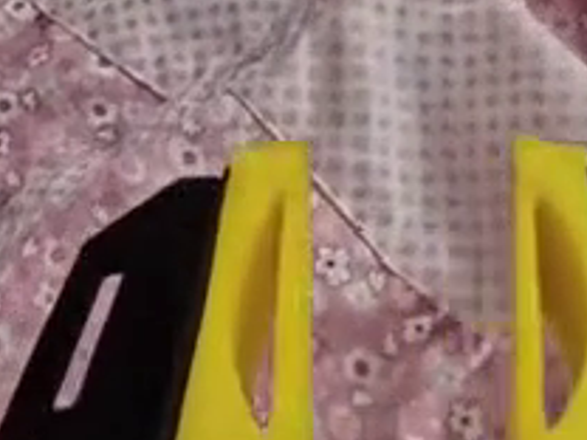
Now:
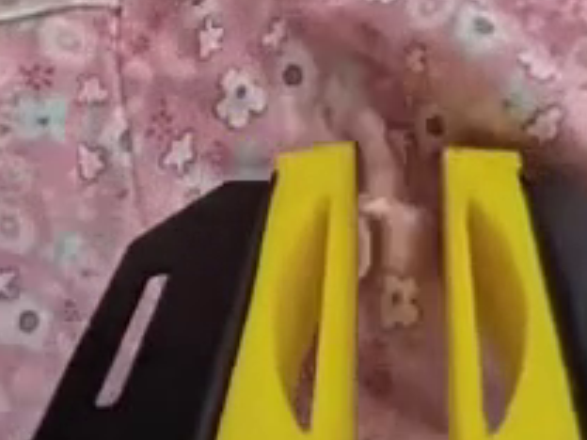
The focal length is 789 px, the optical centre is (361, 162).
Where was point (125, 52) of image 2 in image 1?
out of view
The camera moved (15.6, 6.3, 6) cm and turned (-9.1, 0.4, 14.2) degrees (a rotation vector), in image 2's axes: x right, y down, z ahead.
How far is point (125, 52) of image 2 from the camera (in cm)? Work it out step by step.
In image 1: out of view, so can't triangulate
Depth ≈ 17.9 cm
